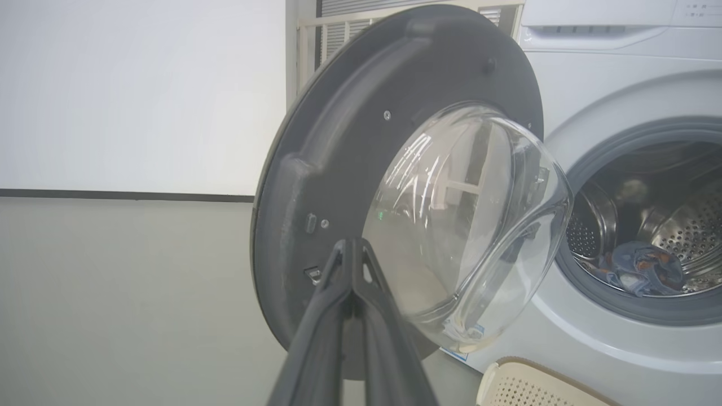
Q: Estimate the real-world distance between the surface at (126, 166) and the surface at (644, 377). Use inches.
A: Approximately 68.8 inches.
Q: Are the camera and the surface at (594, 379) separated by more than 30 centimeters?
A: Yes.
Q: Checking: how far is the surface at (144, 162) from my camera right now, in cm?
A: Approximately 118.0 centimeters.
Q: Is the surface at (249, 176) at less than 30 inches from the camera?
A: No.
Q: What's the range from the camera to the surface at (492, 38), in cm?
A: Approximately 25.2 centimeters.
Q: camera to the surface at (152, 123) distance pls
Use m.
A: Approximately 1.132 meters.
